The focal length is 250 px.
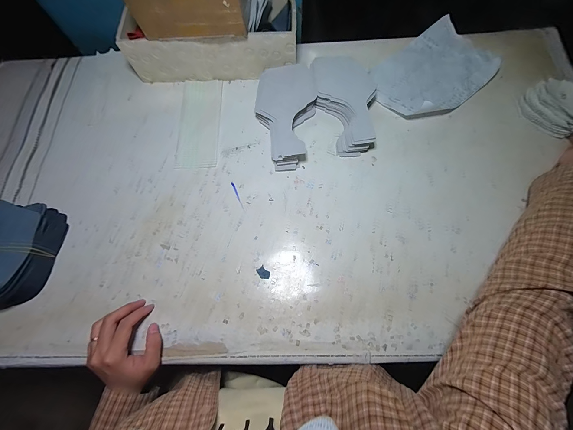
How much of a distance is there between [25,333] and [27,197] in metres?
0.235

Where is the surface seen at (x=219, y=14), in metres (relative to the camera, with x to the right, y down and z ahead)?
(-0.104, -0.313, 0.390)

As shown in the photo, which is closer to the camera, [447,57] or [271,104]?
[271,104]

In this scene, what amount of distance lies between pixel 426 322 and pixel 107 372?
0.425 m

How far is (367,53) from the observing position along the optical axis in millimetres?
517

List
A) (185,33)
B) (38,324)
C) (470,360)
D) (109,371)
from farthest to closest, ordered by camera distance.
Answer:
(185,33) → (38,324) → (109,371) → (470,360)

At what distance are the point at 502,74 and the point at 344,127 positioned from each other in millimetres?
343

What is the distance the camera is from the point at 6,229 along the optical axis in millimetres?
372

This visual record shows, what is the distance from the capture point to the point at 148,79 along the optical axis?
521mm

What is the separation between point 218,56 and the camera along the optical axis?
472mm

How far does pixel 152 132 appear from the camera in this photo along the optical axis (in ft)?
1.587

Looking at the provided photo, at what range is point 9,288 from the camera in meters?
0.345

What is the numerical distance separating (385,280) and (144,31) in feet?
1.859

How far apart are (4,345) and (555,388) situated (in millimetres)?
650

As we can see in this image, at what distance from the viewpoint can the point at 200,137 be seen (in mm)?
476

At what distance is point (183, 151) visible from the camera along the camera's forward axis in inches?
18.36

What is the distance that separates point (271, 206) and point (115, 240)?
26.2cm

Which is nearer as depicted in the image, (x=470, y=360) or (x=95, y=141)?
(x=470, y=360)

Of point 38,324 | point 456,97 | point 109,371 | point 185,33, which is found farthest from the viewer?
point 456,97

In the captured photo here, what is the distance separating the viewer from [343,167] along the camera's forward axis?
1.442ft

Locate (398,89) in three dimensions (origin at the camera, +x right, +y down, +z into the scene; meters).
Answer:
(0.219, -0.245, 0.486)

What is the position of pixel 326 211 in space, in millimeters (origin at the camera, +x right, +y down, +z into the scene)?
(66, -6, 413)

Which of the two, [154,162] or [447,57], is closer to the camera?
[154,162]
